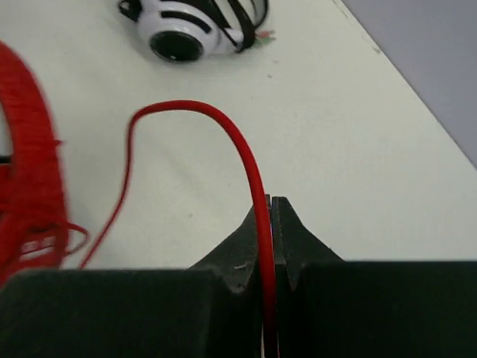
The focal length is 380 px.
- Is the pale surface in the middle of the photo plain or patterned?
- It looks plain, with no clear pattern.
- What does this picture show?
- A dark gripper is over a pale surface, with a thin red cord curving up in front of it, a blurry red object at the left and a white object with black parts at the top.
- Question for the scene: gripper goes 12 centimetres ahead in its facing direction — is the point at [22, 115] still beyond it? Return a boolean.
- false
